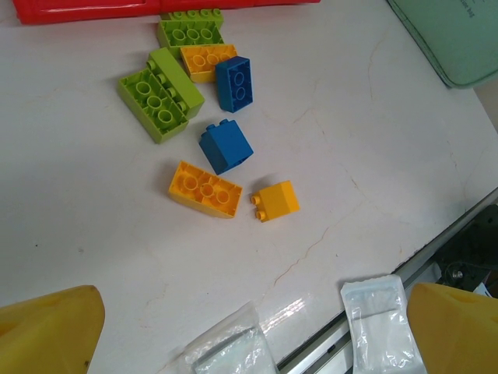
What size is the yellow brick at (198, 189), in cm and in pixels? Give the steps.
Physical size ≈ 6.3 cm
Edges: (173, 178), (237, 206)
Size in the image = √((237 − 173)² + (206 − 178)²) = 70 px
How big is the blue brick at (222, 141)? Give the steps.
Physical size ≈ 4.7 cm
Edges: (212, 124), (236, 165)
Size in the image = √((236 − 212)² + (165 − 124)²) = 48 px
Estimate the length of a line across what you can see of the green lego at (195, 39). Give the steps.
Physical size ≈ 6.7 cm
Edges: (158, 39), (222, 39)
Size in the image = 222 − 158 = 64 px
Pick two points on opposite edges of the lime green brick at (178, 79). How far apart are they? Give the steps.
Physical size ≈ 2.3 cm
Edges: (166, 89), (186, 74)
Size in the image = √((186 − 166)² + (89 − 74)²) = 25 px
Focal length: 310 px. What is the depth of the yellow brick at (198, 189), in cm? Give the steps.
Depth = focal length × physical size ÷ size in the image = 310 × 6.3 ÷ 70 = 27.9 cm
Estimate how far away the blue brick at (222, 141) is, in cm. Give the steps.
Depth = focal length × physical size ÷ size in the image = 310 × 4.7 ÷ 48 = 30.4 cm
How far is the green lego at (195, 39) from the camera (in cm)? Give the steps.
Depth = focal length × physical size ÷ size in the image = 310 × 6.7 ÷ 64 = 32.5 cm
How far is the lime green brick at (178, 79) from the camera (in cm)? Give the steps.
Depth = focal length × physical size ÷ size in the image = 310 × 2.3 ÷ 25 = 28.5 cm
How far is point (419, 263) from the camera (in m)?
0.41
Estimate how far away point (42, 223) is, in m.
0.23
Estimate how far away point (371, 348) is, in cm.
32.4
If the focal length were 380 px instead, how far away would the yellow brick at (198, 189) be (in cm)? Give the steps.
Depth = focal length × physical size ÷ size in the image = 380 × 6.3 ÷ 70 = 34.2 cm
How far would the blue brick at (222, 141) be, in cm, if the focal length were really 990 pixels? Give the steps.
Depth = focal length × physical size ÷ size in the image = 990 × 4.7 ÷ 48 = 96.9 cm
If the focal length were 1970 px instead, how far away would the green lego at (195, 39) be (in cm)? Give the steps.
Depth = focal length × physical size ÷ size in the image = 1970 × 6.7 ÷ 64 = 206.2 cm
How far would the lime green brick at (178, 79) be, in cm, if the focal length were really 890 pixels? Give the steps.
Depth = focal length × physical size ÷ size in the image = 890 × 2.3 ÷ 25 = 81.9 cm
